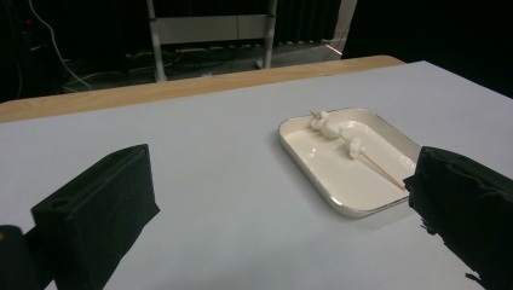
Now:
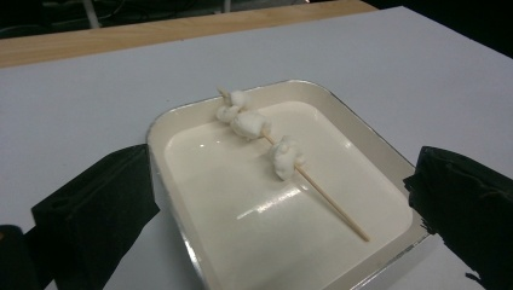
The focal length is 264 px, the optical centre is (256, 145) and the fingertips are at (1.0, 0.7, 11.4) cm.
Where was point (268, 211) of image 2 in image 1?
[347, 173]
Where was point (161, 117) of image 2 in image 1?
[284, 123]
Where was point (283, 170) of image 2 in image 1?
[354, 152]
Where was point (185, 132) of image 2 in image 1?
[294, 133]
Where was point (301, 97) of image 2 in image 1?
[357, 118]
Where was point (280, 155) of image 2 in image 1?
[352, 144]
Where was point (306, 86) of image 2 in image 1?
[360, 112]
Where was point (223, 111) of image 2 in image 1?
[315, 122]
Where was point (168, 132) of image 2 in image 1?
[288, 131]
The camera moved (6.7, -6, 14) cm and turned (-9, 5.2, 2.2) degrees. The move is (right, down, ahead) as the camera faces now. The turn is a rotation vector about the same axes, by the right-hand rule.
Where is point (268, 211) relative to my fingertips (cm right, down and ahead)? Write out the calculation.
Same point in image 1: (347, 173)
Lens distortion: small
Corrected for the turn = (347, 173) rotated by (9, -5.2, -2.2) degrees = (321, 128)
Disparity in y = 128 - 211 = -83 px
Pixels from centre = 128 - 145 = -17 px
Depth = (focal length * move down - pixels from centre * move ahead) / disparity = (264 * (-6) - (-17) * 14) / (-83) = (-1584 - (-238)) / (-83) = -1346 / (-83) = 16.2 cm
Right of the camera = (x - centre x) * depth / focal length = (268 - 256) * 16.2 / 264 = 0.7 cm
Down from the camera = (y - centre y) * depth / focal length = (211 - 145) * 16.2 / 264 = 4.0 cm
From the fingertips = (right, down, depth) - fingertips = (0.7, 4.0, 16.2) - (1.0, 0.7, 11.4) = (-0.3, 3.3, 4.8) cm
Between the fingers? no
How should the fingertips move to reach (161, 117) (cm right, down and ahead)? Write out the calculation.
Same point in image 1: (284, 123)
Lens distortion: small
Corrected for the turn = (284, 123) rotated by (9, -5.2, -2.2) degrees = (259, 80)
Disparity in x = 259 - 161 = 98 px
Pixels from centre = 259 - 256 = 3 px
Depth = (focal length * move right - pixels from centre * move ahead) / disparity = (264 * 6.7 - 3 * 14) / 98 = (1768.8 - 42) / 98 = 1726.8 / 98 = 17.6 cm
Right of the camera = (x - centre x) * depth / focal length = (161 - 256) * 17.6 / 264 = -6.3 cm
Down from the camera = (y - centre y) * depth / focal length = (117 - 145) * 17.6 / 264 = -1.9 cm
From the fingertips = (right, down, depth) - fingertips = (-6.3, -1.9, 17.6) - (1.0, 0.7, 11.4) = (-7.3, -2.6, 6.2) cm
Between the fingers? no
